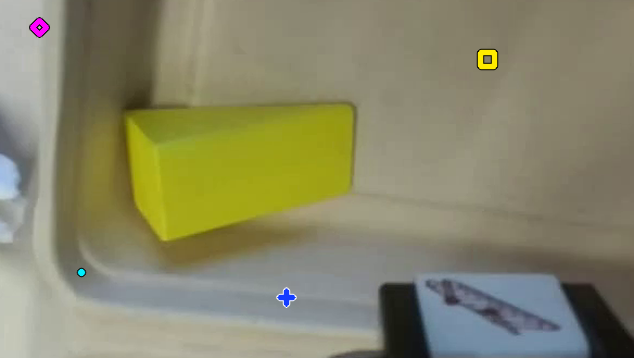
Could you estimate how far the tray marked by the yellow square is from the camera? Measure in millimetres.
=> The camera is 237 millimeters from the tray marked by the yellow square.
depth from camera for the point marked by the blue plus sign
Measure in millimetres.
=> I'd estimate 238 millimeters.
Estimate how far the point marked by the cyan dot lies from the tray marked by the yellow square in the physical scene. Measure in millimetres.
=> About 130 millimeters apart.
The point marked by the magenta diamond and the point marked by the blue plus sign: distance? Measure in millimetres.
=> They're about 100 millimeters apart.
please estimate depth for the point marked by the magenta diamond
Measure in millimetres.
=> It's roughly 217 millimeters from the lens.
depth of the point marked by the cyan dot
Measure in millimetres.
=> Somewhere near 216 millimeters.
